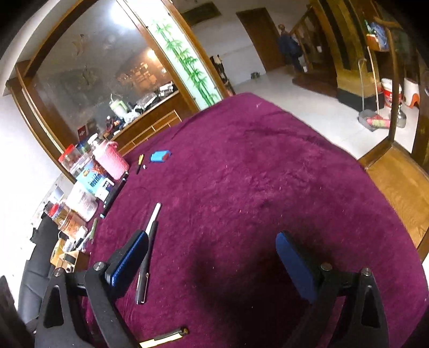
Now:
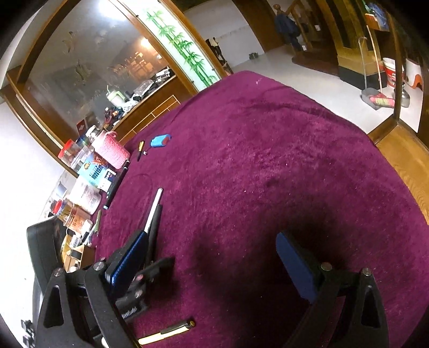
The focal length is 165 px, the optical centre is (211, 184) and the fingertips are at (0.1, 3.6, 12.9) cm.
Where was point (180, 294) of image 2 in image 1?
[174, 303]
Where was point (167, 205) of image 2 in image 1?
[164, 220]
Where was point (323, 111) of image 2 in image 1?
[317, 138]
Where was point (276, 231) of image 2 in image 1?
[269, 247]
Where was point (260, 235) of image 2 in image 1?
[253, 252]
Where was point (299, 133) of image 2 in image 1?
[293, 159]
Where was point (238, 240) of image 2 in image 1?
[232, 256]
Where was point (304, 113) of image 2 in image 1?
[300, 140]
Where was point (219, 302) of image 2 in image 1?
[212, 312]
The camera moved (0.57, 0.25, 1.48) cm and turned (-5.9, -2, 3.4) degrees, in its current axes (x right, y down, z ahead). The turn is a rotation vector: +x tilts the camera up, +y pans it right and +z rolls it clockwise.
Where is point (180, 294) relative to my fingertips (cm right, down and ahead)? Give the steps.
In image 1: (174, 303)
Lens distortion: too large to triangulate
Depth by eye ≈ 14.7 cm
Right of the camera ≈ -3.4 cm
Down from the camera ≈ 11.8 cm
Offset = (right, down, depth) - fingertips = (-3.4, 11.8, 14.7) - (0.1, 3.6, 12.9) = (-3.5, 8.2, 1.8) cm
Between the fingers? no
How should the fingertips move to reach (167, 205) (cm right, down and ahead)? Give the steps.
In image 1: (164, 220)
Lens distortion: small
Without the rotation = (164, 220) rotated by (5.9, 2, -3.4) degrees = (173, 205)
Disparity in x = 173 - 167 = 6 px, too small to triangulate
Depth by eye ≈ 24.8 cm
Right of the camera ≈ -6.9 cm
Down from the camera ≈ 3.3 cm
Offset = (right, down, depth) - fingertips = (-6.9, 3.3, 24.8) - (0.1, 3.6, 12.9) = (-7.0, -0.3, 11.9) cm
Between the fingers? no
